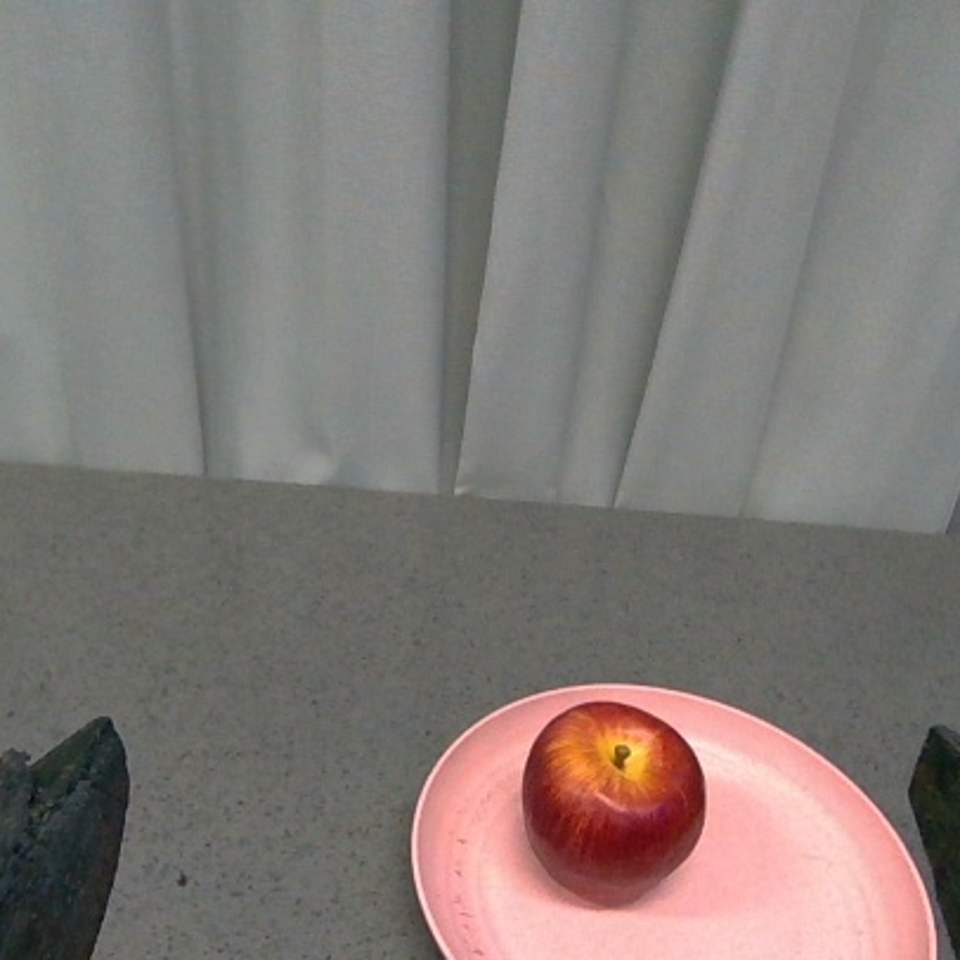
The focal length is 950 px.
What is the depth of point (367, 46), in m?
0.576
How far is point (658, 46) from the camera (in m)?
0.574
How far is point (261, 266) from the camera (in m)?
0.665
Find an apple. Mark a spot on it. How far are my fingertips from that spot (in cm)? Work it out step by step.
Where the fingertips would meet: at (520, 754), depth ≈ 10.2 cm
Apple: at (611, 786), depth ≈ 39.0 cm
Forward = object depth − fingertip depth = 39.0 − 10.2 = 28.8 cm
Right of the fingertips ≈ 6.7 cm
Down from the fingertips ≈ 6.6 cm
Distance = √(forward² + right² + down²) = √(28.8² + 6.7² + 6.6²) = 30.3 cm
